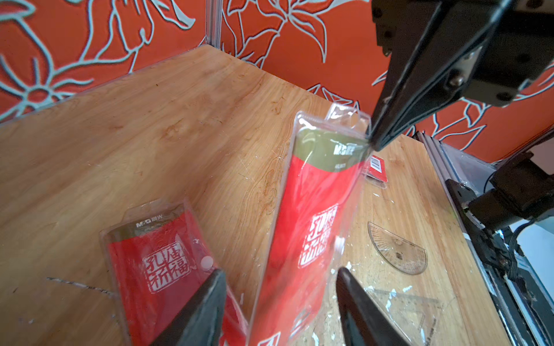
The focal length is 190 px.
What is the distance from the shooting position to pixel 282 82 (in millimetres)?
628

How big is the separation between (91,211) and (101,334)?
0.396 feet

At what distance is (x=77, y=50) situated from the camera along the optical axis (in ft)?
1.038

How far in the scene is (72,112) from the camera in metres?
0.295

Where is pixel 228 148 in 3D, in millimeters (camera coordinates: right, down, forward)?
(-96, -33, 358)

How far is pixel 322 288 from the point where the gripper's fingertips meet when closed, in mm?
57

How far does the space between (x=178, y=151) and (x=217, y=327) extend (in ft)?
0.946

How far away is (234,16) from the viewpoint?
634mm

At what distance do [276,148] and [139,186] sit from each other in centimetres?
24.0

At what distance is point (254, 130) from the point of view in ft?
1.378

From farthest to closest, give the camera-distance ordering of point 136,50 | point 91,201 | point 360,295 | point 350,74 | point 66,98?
point 350,74 > point 136,50 > point 66,98 > point 91,201 > point 360,295

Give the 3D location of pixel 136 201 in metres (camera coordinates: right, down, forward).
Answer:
(-0.182, 0.040, 0.245)

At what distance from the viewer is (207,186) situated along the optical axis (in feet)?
0.959

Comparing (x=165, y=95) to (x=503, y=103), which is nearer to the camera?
(x=503, y=103)

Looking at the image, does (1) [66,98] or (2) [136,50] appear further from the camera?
(2) [136,50]

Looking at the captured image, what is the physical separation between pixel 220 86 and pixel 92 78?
236 millimetres

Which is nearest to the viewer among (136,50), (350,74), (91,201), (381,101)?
(381,101)

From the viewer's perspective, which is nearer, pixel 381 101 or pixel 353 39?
pixel 381 101

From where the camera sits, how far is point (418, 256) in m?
0.344

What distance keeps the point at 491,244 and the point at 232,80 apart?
0.705 m

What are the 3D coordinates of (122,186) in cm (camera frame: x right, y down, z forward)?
(-20.5, 2.4, 25.2)

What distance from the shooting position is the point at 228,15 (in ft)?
2.082

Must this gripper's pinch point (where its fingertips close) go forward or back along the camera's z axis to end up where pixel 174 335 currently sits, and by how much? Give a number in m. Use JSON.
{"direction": "back", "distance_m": 0.038}

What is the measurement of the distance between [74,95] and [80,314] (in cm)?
32.5

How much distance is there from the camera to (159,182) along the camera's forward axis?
0.890ft

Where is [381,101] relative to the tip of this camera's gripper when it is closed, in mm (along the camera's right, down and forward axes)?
(67, -91, 34)

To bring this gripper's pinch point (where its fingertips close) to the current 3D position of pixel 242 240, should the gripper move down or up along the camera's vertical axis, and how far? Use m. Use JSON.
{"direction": "down", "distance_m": 0.041}
